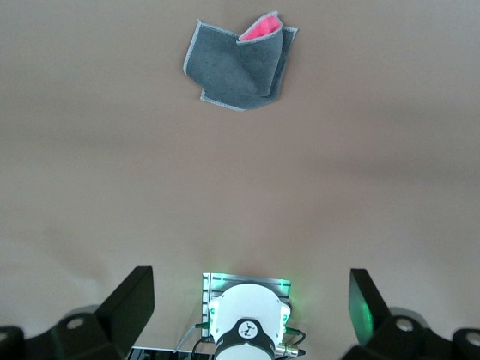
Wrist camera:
shift to point the jaws at the towel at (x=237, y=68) ... left 50 millimetres, up 156 millimetres
forward distance from the fingertips along the tool axis to the towel ... 399 millimetres
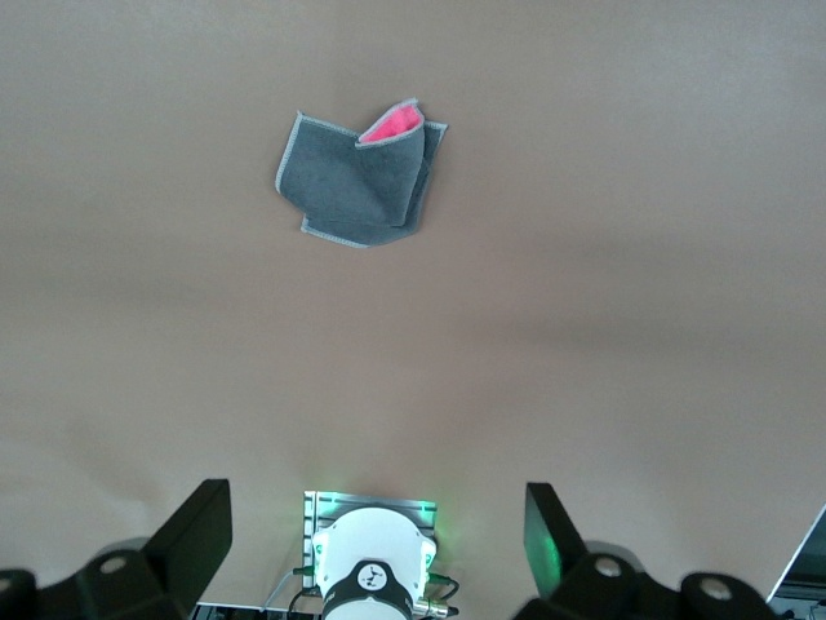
shift to point the jaws at the towel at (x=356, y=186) ... left 50 millimetres, up 151 millimetres
forward distance from the fingertips along the tool axis to the towel ... 398 millimetres
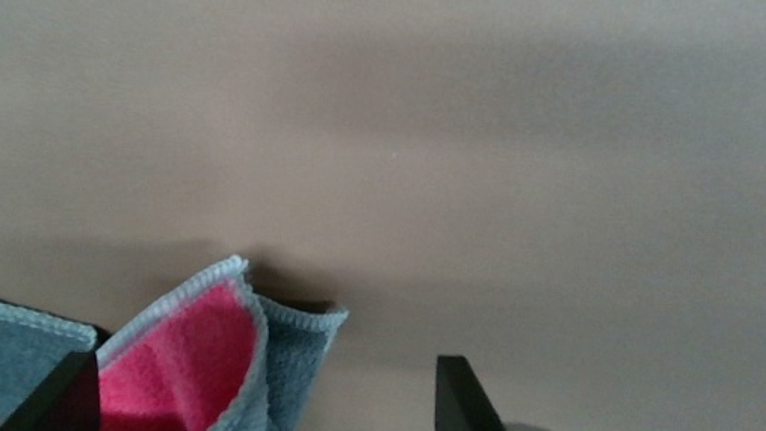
shift to point the jaws at the towel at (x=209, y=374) ... left 19 millimetres, down 3 millimetres
